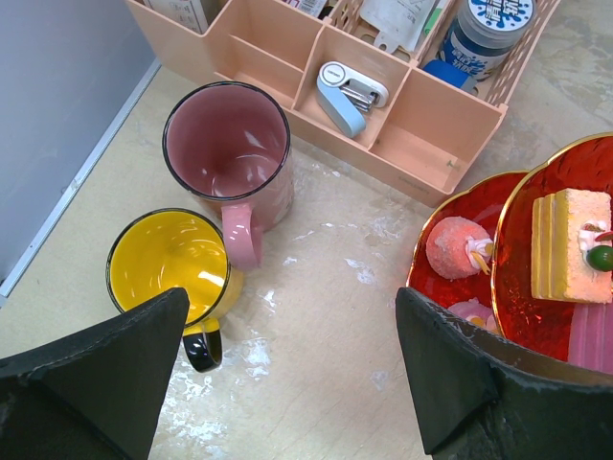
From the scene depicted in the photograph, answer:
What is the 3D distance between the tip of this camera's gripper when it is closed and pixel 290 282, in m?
0.202

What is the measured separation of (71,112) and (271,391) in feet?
1.098

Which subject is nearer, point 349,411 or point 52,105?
point 349,411

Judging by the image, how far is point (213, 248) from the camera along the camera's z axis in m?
0.339

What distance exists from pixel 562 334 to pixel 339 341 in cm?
17.4

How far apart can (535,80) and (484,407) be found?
1.450 feet

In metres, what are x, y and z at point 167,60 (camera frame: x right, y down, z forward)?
(-0.147, -0.176, 0.378)

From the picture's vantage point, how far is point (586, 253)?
20.5cm

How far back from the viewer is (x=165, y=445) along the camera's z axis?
1.037 ft

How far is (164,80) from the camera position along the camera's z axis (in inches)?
15.44

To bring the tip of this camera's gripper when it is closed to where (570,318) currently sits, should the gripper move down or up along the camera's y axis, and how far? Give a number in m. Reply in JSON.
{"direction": "down", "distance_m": 0.028}

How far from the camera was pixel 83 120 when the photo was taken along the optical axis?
385mm

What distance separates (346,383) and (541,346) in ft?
0.543

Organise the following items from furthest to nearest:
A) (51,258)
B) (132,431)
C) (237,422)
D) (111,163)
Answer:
1. (111,163)
2. (51,258)
3. (237,422)
4. (132,431)

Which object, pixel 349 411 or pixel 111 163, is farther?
pixel 111 163

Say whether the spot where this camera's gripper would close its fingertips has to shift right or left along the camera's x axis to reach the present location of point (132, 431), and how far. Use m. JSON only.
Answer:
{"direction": "left", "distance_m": 0.041}

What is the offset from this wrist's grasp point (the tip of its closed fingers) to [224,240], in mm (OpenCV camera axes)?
(-50, -20, 101)

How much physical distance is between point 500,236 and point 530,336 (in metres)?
0.064

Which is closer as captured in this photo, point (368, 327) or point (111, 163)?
point (368, 327)

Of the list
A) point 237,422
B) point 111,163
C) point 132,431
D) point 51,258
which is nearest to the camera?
point 132,431

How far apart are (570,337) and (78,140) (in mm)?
466

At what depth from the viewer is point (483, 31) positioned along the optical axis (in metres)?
0.336

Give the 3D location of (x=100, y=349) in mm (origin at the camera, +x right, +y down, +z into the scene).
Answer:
(-49, 27, 85)

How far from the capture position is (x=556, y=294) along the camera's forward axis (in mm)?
212

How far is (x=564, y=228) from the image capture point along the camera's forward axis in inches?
8.27

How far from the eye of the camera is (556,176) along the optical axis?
0.698 ft

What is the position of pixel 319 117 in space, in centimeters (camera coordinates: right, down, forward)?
(0.8, -11.1, 35.6)
